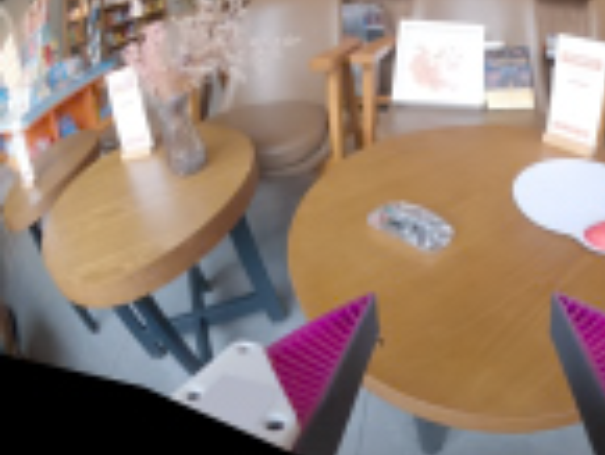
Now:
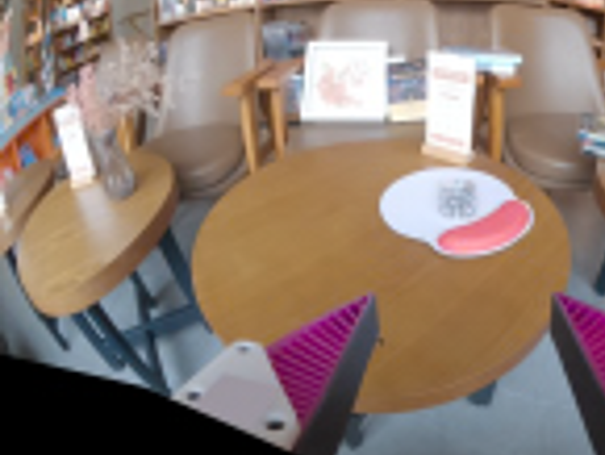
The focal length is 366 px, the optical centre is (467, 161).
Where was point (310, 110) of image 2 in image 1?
[402, 92]
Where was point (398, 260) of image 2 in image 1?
[547, 256]
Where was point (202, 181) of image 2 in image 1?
[281, 160]
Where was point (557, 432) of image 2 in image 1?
out of view
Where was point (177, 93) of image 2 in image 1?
[248, 67]
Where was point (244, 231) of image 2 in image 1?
[355, 217]
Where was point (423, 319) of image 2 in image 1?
hidden
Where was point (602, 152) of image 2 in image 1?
out of view
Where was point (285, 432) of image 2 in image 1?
on the gripper
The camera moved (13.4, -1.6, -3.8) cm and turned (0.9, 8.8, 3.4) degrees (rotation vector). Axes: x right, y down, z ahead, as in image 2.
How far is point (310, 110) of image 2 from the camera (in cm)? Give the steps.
Same point in image 1: (402, 92)
Lens distortion: too large to triangulate
Depth: about 115.8 cm
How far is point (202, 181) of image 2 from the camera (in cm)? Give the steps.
Same point in image 1: (281, 160)
Lens distortion: too large to triangulate
Depth: about 84.5 cm
